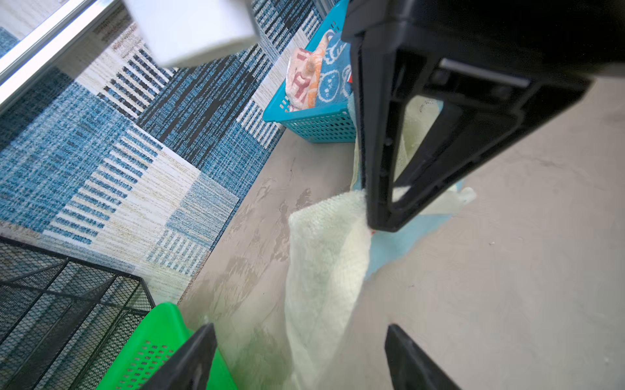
> If the image is split into two equal columns numbered 0 and 1 from the right, which holds the green basket at 161,333, column 1 or column 0?
column 1
> If the image were rotated by four quarter turns, would the green basket at 161,333 sit on the right or left?
left
